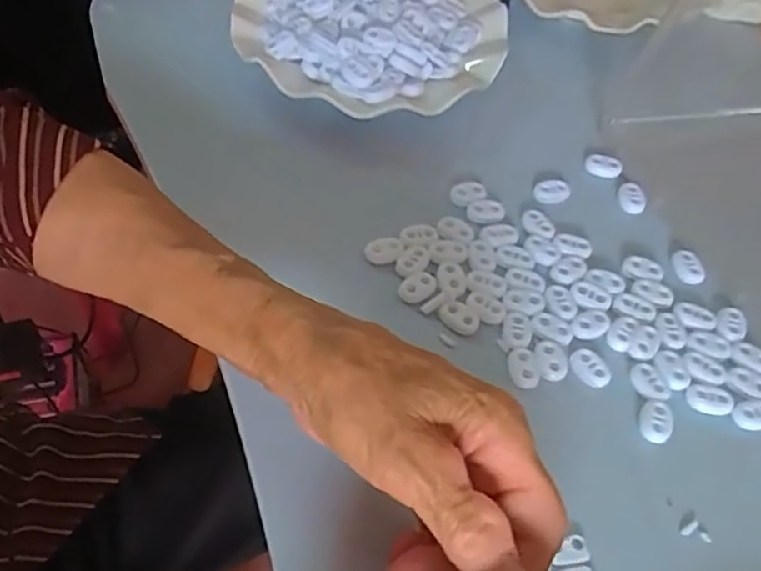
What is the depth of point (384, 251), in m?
0.372
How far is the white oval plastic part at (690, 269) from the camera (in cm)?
37.9
